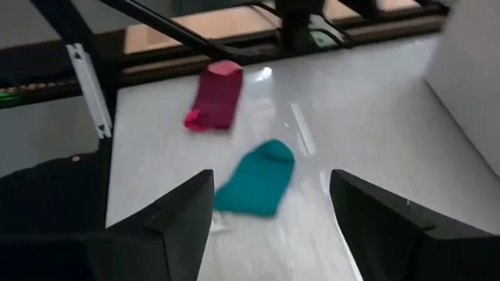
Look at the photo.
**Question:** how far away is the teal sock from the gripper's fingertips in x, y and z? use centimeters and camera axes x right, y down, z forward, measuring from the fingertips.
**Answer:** (-0.8, 5.8, 24.7)

